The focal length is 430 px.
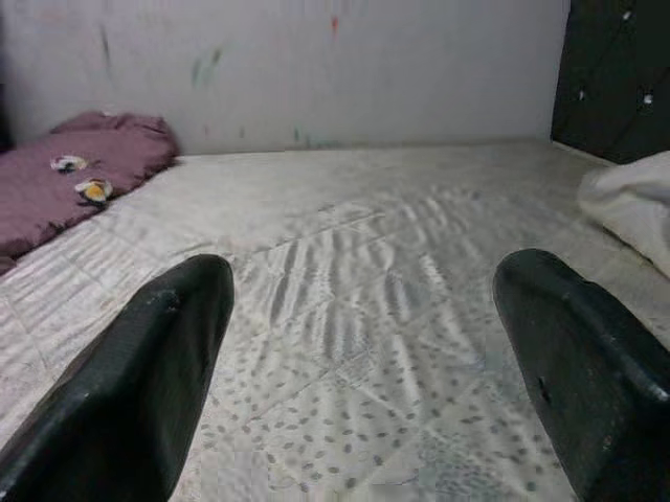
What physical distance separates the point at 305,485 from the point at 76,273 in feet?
1.700

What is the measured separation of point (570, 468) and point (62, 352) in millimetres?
514

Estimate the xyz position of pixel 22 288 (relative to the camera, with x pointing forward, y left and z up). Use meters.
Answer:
(0.606, 0.445, -0.055)

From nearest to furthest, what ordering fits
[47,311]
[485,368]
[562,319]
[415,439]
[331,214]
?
[562,319] < [415,439] < [485,368] < [47,311] < [331,214]

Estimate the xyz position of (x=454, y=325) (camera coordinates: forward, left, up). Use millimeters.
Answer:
(469, -130, -84)

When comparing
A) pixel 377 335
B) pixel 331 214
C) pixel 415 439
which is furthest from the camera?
pixel 331 214

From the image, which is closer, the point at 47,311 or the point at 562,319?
the point at 562,319

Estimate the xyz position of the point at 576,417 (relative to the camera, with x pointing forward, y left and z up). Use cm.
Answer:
(7.1, -4.0, -2.8)

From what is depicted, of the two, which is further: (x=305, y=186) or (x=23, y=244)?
(x=305, y=186)

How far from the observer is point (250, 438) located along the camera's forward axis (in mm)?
339

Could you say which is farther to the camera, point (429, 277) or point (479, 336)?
point (429, 277)

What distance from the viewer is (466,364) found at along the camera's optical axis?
16.11 inches

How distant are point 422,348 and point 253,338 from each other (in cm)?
17.9

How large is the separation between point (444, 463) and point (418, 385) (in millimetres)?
82

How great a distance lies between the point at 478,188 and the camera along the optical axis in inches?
37.23

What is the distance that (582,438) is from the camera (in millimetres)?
70

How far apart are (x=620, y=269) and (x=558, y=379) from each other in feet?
2.009

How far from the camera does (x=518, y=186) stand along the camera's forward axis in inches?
36.97

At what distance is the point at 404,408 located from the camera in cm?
36.0

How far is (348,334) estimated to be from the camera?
0.463 metres

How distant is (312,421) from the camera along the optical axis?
0.352 metres

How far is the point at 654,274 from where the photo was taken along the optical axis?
0.563 meters

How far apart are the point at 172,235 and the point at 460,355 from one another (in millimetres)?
556
